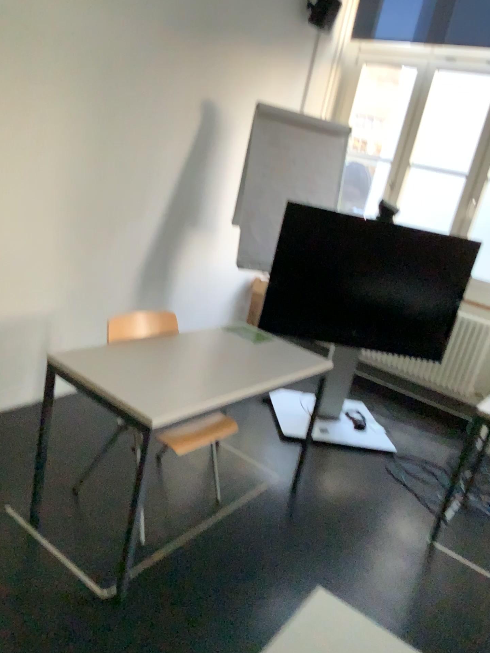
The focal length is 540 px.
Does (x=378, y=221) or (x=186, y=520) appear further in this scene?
(x=378, y=221)

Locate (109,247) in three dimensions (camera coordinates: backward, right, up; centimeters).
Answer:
(-327, -82, 48)

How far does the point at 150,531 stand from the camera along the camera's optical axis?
226 centimetres

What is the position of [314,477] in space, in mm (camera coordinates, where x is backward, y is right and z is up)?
(-2983, 379, -825)

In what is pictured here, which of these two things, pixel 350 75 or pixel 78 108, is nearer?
pixel 78 108

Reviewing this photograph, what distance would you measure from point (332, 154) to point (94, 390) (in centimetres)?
263

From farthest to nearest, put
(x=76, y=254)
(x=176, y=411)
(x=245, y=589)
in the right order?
(x=76, y=254) > (x=245, y=589) > (x=176, y=411)

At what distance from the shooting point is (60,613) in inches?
71.2

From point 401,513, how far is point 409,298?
1.37m

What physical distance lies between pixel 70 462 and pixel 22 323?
85cm

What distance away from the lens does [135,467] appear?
82.7 inches

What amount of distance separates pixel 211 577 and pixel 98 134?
2.25 meters

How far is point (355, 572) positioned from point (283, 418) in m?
1.29

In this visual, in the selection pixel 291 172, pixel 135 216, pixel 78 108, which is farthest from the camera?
pixel 291 172

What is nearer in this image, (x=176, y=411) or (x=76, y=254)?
(x=176, y=411)

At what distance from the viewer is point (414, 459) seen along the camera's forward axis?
3415 mm

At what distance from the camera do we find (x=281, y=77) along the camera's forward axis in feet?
13.3

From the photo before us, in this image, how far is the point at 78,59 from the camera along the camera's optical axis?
2661 millimetres

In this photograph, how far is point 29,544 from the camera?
2.07 meters

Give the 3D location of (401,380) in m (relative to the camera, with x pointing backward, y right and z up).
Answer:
(-4.44, 1.27, -0.44)

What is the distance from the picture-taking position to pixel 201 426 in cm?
250

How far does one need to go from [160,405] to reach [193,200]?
2.27 m

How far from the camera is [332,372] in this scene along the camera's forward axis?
3.72 metres
